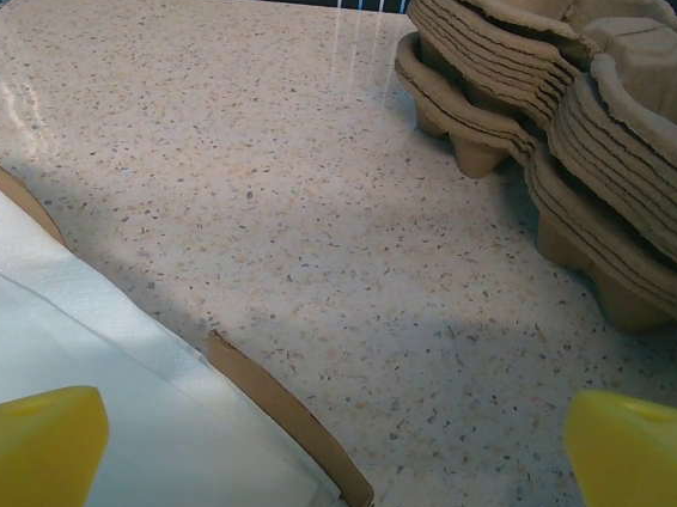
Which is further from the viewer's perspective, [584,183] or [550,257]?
[550,257]

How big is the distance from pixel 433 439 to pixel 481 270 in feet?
0.28

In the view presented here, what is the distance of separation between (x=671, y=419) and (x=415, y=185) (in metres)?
0.19

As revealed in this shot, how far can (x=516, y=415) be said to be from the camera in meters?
0.18

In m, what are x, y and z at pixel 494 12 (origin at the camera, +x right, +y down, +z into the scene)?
(0.065, -0.100, 0.190)

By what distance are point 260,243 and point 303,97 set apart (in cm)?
13.0

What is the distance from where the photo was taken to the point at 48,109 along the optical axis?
27.2 centimetres

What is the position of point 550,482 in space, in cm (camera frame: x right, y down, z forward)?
(7.4, 8.0, 16.5)

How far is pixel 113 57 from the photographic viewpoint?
1.039ft

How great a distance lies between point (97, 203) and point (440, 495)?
20.0 cm

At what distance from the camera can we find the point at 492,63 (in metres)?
0.20

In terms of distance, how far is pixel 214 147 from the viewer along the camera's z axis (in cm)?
26.4

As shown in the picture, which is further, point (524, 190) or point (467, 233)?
point (524, 190)

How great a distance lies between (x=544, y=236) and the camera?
0.744 ft

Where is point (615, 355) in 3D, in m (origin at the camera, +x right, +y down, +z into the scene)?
(0.118, 0.044, 0.201)

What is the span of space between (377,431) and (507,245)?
0.391 ft

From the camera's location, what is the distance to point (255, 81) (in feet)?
1.03

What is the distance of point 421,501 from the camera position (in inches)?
6.16

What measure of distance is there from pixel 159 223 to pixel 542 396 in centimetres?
18.5

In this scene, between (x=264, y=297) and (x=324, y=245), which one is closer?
(x=264, y=297)

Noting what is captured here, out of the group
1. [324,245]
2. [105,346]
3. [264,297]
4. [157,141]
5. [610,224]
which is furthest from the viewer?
[157,141]

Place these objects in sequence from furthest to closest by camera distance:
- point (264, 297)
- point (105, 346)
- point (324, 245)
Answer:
point (324, 245)
point (264, 297)
point (105, 346)

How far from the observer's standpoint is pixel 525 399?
184 millimetres
